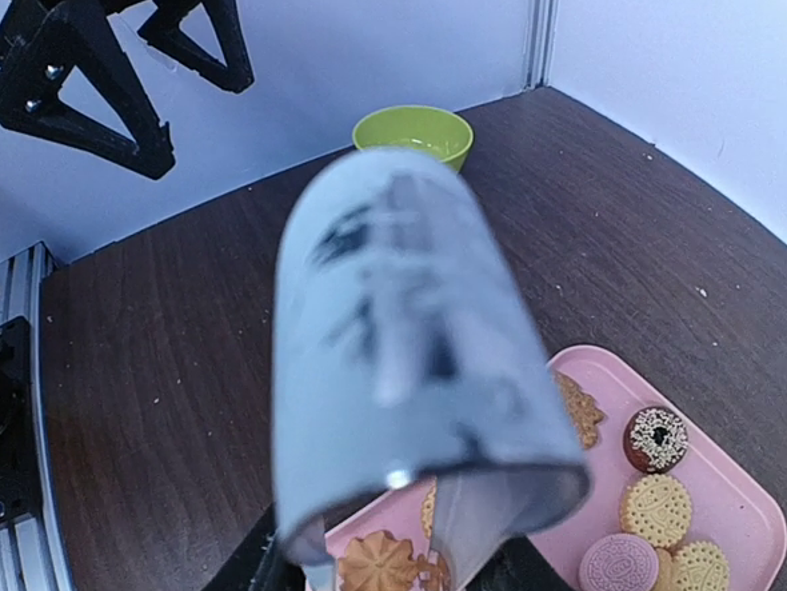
<question>Suppose the arm on whichever side of the frame is closer handles the pink tray @ (736, 514). Is that the right-side arm?</question>
<answer>Yes</answer>
<question>If this photo were printed and then turned round through a half circle, which side would the pink tray @ (736, 514) be on, left or right?</question>
<answer>Left</answer>
